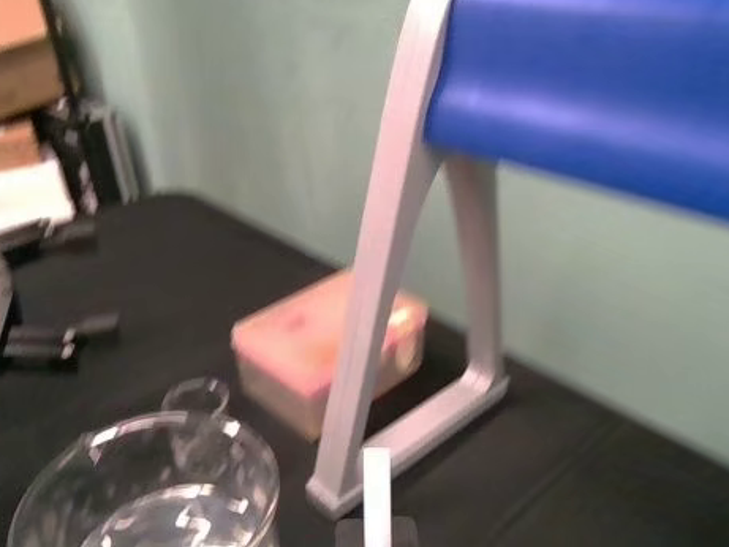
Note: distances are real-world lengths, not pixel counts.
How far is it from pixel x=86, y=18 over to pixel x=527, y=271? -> Close to 133.0 cm.
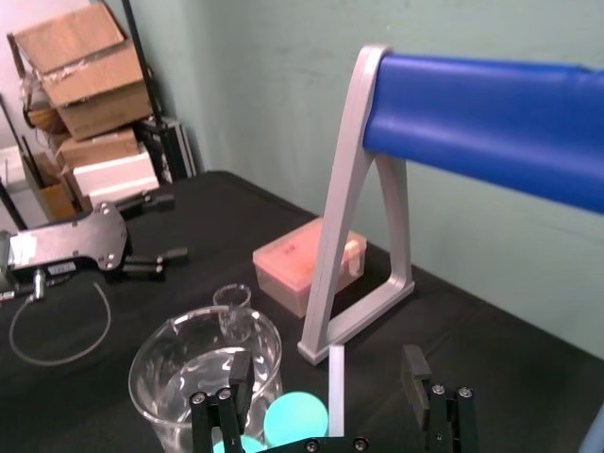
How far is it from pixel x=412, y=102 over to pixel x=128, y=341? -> Close to 37.4 cm.
